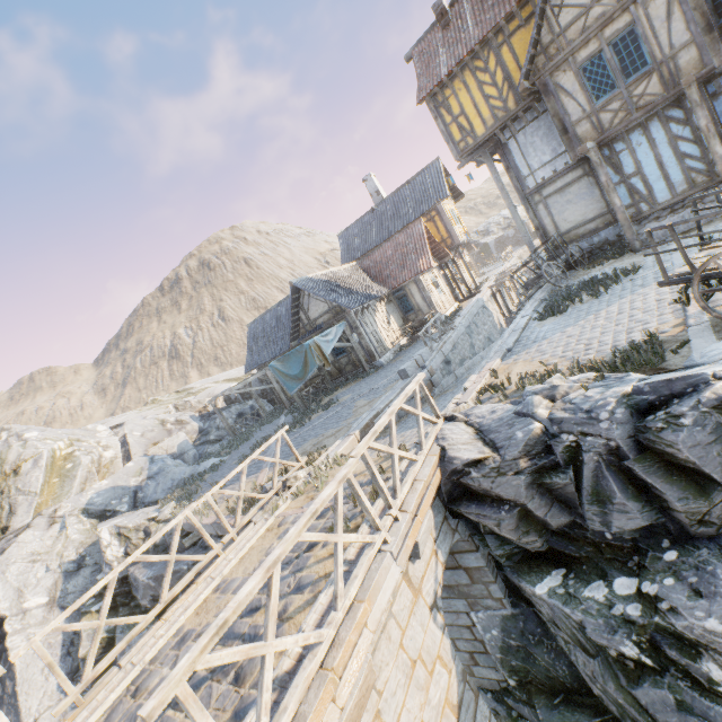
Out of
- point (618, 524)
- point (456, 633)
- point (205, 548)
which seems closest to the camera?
point (618, 524)

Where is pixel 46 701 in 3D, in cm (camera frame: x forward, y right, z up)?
(1166, -1015, -1099)

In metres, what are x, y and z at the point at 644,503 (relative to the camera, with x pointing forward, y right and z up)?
(5.06, 3.98, -2.00)

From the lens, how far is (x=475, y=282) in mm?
29234

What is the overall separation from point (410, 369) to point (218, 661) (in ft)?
35.6

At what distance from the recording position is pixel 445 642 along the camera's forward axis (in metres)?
5.19

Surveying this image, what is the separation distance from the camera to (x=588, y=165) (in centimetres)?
1466

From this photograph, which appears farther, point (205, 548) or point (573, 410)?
point (205, 548)

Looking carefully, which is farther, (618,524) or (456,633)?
(456,633)

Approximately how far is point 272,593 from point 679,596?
5.10 meters

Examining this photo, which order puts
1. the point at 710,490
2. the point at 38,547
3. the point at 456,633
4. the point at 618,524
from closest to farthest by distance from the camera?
the point at 710,490 < the point at 618,524 < the point at 456,633 < the point at 38,547

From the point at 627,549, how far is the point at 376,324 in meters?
16.5

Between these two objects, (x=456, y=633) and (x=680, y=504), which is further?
(x=456, y=633)

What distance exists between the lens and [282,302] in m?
24.1

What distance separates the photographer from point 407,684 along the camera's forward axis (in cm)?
439

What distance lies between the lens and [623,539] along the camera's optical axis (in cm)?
544

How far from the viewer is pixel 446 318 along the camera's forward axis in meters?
22.3

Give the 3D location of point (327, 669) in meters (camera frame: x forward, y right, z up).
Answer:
(3.44, -0.32, -2.94)

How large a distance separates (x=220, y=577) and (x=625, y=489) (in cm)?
670

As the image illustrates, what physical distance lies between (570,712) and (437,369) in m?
9.76

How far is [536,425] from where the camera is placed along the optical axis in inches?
222

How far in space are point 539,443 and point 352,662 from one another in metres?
3.92

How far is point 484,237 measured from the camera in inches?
2406
